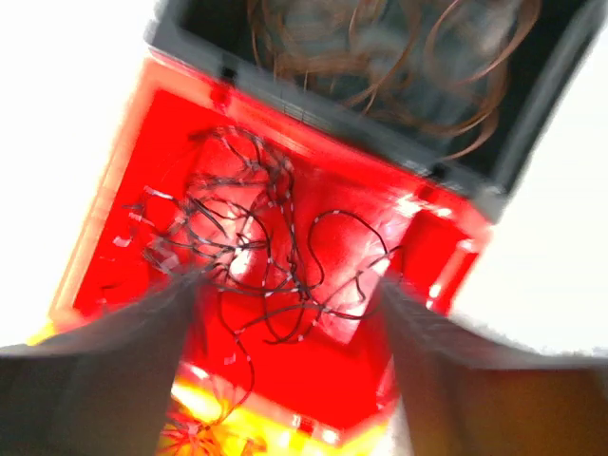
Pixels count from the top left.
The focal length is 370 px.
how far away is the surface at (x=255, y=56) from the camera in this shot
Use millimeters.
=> 211 millimeters
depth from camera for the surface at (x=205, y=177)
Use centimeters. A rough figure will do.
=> 22 centimeters
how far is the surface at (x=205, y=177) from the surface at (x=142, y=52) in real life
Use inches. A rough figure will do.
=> 3 inches
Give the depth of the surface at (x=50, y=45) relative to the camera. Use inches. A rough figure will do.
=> 9 inches
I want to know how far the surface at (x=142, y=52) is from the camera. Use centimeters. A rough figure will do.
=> 22 centimeters
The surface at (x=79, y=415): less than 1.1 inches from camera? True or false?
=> false
